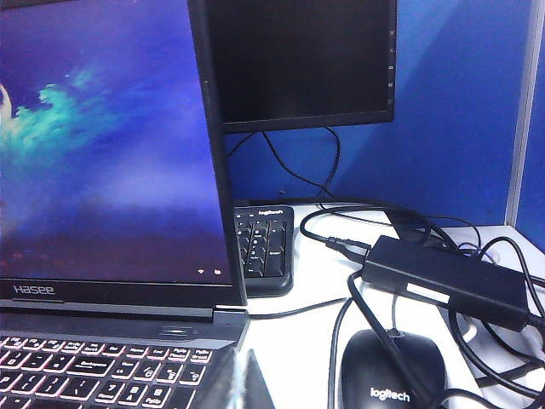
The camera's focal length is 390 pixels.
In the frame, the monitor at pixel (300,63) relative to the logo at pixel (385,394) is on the left.
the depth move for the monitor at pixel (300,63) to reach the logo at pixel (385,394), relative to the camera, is closer
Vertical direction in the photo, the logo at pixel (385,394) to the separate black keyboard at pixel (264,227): up.
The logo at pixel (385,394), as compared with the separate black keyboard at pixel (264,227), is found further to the right in the image.
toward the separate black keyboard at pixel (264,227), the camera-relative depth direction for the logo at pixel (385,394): farther
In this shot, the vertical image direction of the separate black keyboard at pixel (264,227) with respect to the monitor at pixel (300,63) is down.
